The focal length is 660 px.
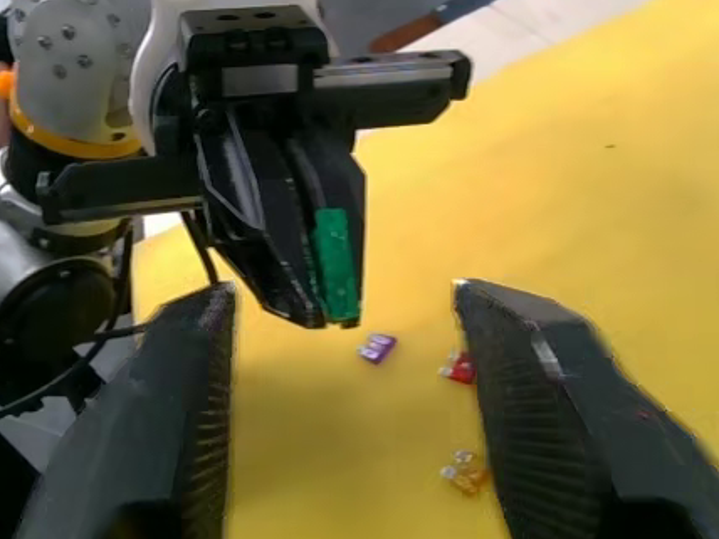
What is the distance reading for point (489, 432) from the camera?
0.313ft

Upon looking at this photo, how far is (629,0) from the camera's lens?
1.838 ft

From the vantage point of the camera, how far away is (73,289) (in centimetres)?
30.5

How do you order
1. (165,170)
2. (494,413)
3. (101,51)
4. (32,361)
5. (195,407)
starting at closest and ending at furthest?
(195,407), (494,413), (165,170), (101,51), (32,361)

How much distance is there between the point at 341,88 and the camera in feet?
0.504

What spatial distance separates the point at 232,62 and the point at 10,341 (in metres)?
0.223

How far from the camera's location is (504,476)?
3.43 inches

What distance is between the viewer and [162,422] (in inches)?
2.46

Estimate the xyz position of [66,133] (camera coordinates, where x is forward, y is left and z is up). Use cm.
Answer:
(24.8, 11.7, 5.4)

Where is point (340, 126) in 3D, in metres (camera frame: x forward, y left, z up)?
(0.164, 0.005, 0.036)

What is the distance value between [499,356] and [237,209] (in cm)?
6.4

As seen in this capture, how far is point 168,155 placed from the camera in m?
0.160

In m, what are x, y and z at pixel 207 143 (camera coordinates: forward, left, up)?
(0.147, 0.035, 0.029)

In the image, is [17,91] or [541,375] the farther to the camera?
[17,91]

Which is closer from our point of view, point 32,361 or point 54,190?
point 54,190

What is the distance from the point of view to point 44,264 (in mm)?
296

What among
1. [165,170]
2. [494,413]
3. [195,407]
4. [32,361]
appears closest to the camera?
[195,407]

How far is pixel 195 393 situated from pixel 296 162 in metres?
0.087

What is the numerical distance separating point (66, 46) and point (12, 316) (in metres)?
0.138

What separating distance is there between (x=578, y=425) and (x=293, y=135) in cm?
10.7

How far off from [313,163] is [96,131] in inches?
5.62

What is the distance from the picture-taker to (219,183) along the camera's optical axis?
0.136 m
